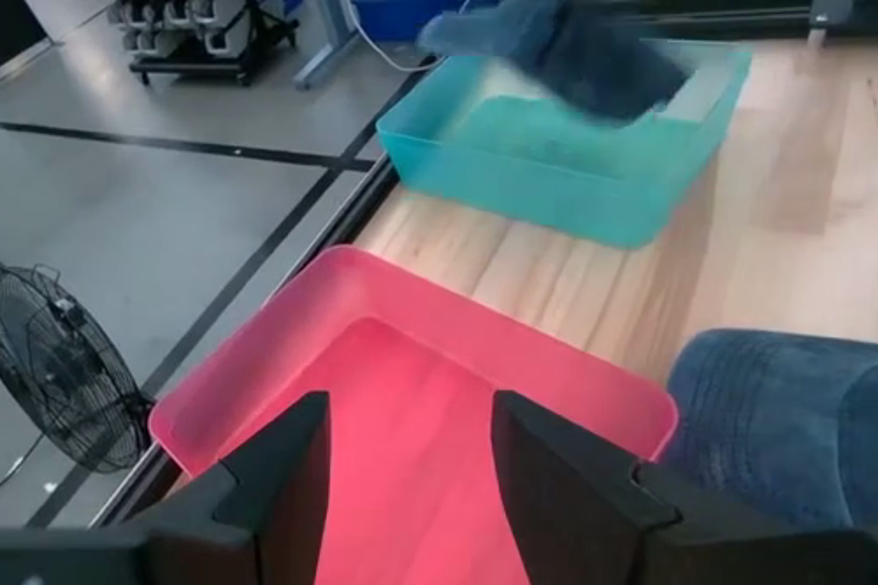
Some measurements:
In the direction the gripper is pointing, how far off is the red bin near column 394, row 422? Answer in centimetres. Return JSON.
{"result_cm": 24.2}
